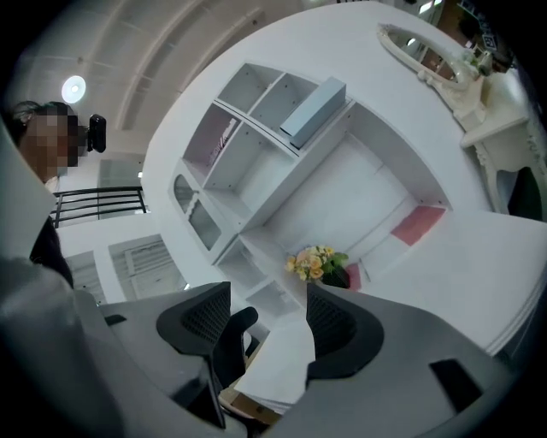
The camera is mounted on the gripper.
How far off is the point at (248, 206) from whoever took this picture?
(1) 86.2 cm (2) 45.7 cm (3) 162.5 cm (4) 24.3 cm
1
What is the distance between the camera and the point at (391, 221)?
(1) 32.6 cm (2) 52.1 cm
2
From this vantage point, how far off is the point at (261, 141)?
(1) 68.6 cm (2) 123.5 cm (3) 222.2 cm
1
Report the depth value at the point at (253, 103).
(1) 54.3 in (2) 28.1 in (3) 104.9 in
2
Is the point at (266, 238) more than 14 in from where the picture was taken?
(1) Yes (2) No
1
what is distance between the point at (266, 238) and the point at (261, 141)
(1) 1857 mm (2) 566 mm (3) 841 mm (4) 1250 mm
2
